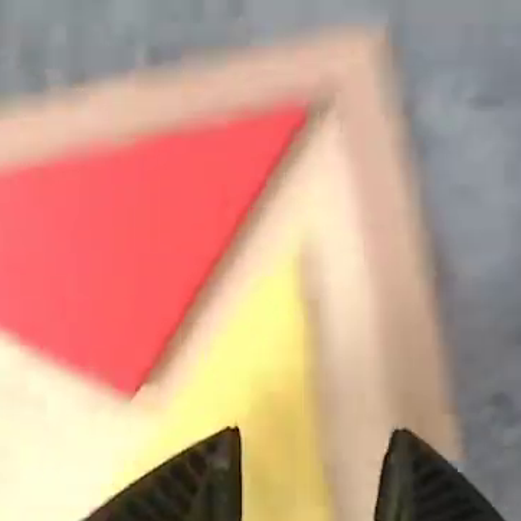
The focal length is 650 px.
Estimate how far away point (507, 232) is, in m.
0.137
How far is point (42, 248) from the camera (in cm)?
12.1
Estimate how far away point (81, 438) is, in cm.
14.0
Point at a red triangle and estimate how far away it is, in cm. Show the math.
Location: (87, 252)
Opposite edges: (56, 160), (107, 382)
Size in pixels = √((107 - 56)² + (382 - 160)²) = 228 px
True size ≈ 4.3 cm
Depth = focal length × true size / size in pixels = 650 × 4.3 / 228 = 12.3 cm
